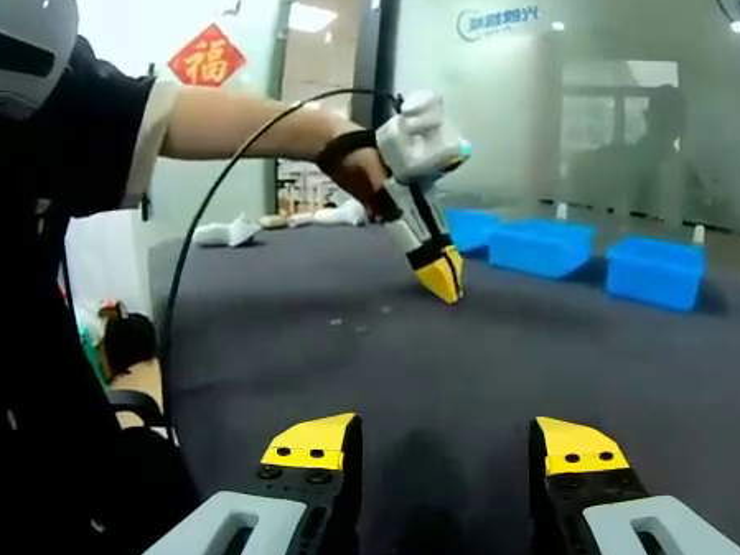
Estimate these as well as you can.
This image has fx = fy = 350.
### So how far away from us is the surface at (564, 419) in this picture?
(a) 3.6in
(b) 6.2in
b

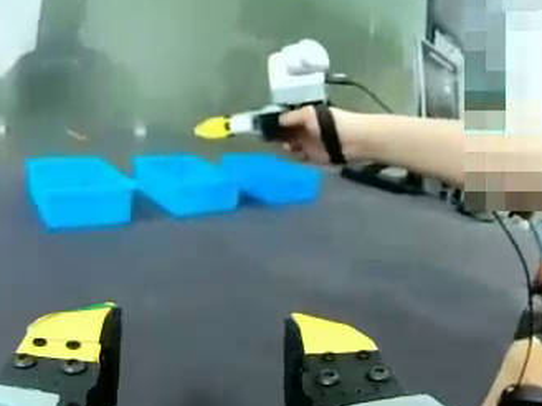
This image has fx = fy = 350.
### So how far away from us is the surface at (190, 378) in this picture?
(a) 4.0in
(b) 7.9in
b

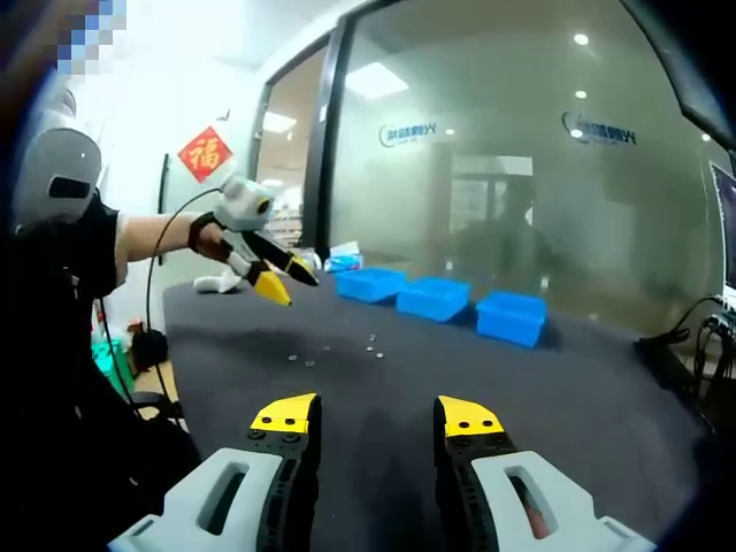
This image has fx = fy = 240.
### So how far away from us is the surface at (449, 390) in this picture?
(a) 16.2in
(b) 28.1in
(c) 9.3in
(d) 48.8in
c

